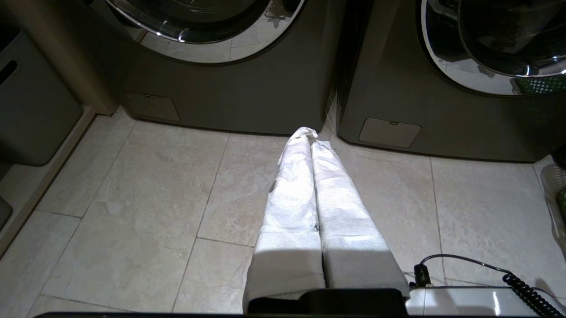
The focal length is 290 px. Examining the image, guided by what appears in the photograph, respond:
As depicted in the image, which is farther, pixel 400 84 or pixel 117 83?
pixel 117 83

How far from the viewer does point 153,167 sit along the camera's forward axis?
942 millimetres

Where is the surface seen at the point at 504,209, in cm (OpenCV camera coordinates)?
(66.9, 15.3, 87.5)

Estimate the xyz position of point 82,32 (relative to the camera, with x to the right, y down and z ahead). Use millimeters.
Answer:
(-507, -319, 732)

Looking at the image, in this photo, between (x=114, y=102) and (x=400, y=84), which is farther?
(x=114, y=102)

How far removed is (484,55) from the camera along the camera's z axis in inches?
25.31

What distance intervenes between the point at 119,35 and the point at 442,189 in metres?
1.004

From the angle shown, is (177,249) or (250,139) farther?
(250,139)

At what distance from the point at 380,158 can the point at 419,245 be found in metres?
0.300

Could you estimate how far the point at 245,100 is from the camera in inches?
34.43

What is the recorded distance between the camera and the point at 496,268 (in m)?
0.781

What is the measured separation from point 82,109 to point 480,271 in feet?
4.309

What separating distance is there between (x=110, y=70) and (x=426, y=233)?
1.017 m

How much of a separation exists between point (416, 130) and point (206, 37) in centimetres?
63.9

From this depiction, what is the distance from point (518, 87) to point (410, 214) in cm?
41.9

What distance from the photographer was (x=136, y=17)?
666 millimetres

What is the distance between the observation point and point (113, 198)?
2.887 ft

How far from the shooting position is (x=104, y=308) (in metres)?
0.736

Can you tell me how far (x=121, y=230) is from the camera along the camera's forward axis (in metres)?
0.829

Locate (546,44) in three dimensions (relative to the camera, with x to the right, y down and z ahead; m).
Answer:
(0.573, -0.248, 0.633)

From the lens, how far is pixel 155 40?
70.3cm
